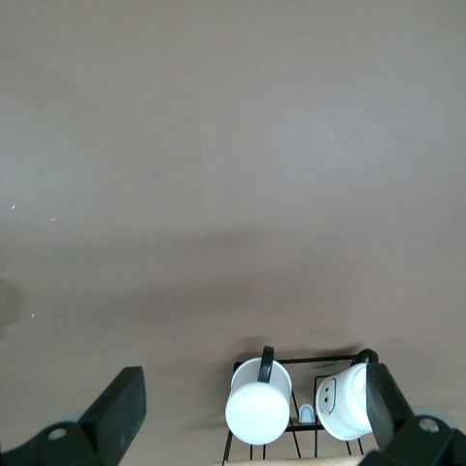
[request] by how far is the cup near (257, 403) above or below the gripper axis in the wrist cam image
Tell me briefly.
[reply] Approximately 20.3 cm down.
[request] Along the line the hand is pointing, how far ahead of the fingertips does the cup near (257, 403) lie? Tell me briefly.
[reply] About 31.3 cm, forward only.
